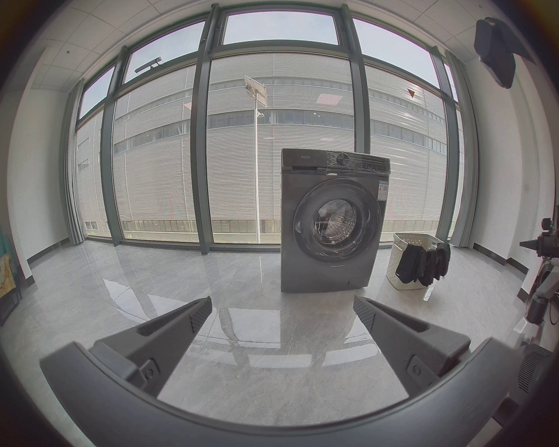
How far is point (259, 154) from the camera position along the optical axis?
1268 millimetres

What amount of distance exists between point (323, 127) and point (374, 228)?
0.997 meters

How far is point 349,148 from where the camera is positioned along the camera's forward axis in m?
1.241

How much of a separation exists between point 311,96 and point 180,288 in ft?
6.171

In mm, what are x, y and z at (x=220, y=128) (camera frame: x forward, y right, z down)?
(1196, -536, -871)

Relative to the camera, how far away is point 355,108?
1.098 metres

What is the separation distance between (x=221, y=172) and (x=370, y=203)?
1229mm

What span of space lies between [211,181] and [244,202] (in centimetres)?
38.7

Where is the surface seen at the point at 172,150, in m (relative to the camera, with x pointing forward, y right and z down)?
(1.238, -1.080, -0.734)

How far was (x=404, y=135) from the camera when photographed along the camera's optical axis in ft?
3.822

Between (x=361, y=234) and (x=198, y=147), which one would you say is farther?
(x=198, y=147)

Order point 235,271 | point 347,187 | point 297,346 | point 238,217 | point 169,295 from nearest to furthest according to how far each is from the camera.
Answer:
point 297,346, point 347,187, point 169,295, point 235,271, point 238,217

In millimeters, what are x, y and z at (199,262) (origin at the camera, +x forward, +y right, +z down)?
(1225, -707, 355)

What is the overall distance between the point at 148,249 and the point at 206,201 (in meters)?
0.961

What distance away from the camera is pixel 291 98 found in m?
1.113

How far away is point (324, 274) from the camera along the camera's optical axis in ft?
2.775

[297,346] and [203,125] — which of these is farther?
[203,125]

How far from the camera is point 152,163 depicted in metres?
1.267

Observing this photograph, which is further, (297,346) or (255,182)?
(255,182)

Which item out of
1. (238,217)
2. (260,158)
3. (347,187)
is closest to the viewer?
(347,187)

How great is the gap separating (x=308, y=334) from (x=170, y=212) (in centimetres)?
167.0

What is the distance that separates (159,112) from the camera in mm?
1115

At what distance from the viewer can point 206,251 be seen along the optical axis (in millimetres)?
1375
